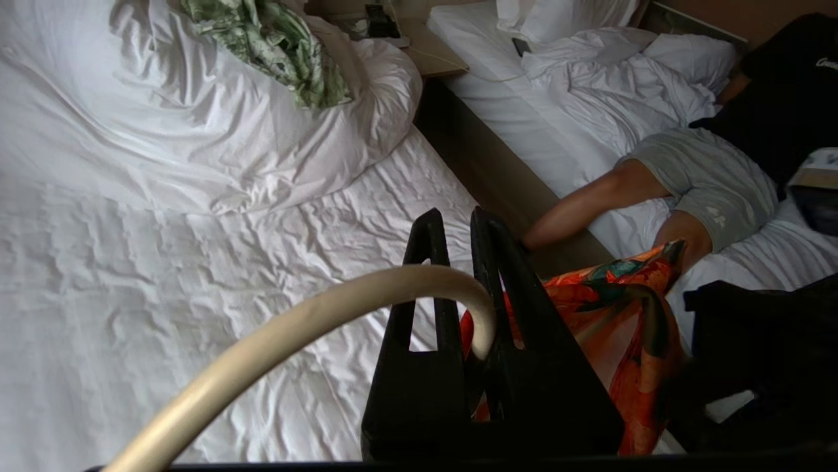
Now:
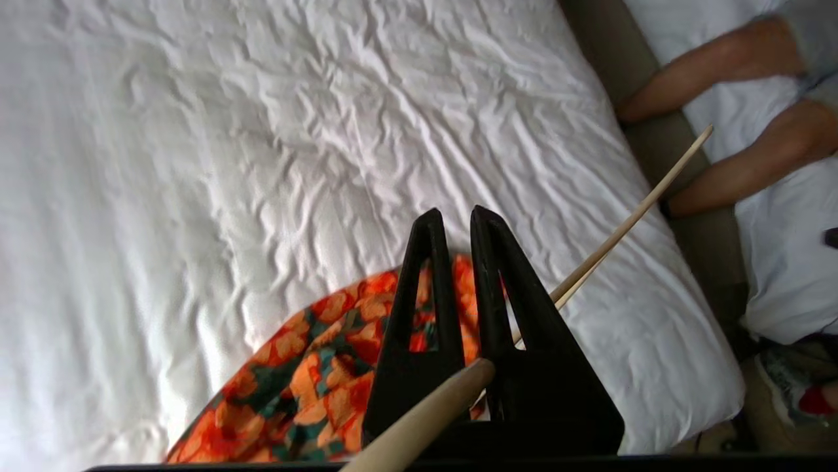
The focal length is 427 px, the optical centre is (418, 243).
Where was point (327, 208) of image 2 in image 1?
[290, 397]
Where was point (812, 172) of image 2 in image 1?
[704, 268]
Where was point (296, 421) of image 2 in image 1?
out of view
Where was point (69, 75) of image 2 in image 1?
[61, 328]
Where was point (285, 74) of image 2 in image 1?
[244, 288]
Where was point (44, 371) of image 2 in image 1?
out of view
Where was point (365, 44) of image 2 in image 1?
[308, 249]
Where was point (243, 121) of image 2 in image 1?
[211, 335]
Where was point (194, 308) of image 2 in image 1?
out of view
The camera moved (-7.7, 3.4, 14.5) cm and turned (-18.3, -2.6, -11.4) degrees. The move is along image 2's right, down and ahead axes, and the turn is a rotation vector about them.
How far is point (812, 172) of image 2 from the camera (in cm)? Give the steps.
Same point in image 1: (704, 268)
Lens distortion: small
Without the rotation = (704, 268) rotated by (18.3, 2.6, 11.4) degrees = (739, 190)
Disparity in x = 739 - 812 = -73 px
Pixels from centre = 739 - 418 = 321 px
Depth = (focal length * move right - pixels from centre * move ahead) / disparity = (427 * (-7.7) - 321 * 14.5) / (-73) = (-3287.9 - 4654.5) / (-73) = -7942.4 / (-73) = 108.8 cm
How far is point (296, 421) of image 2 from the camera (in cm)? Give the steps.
Same point in image 1: out of view, so can't triangulate
Depth by eye: about 55.2 cm
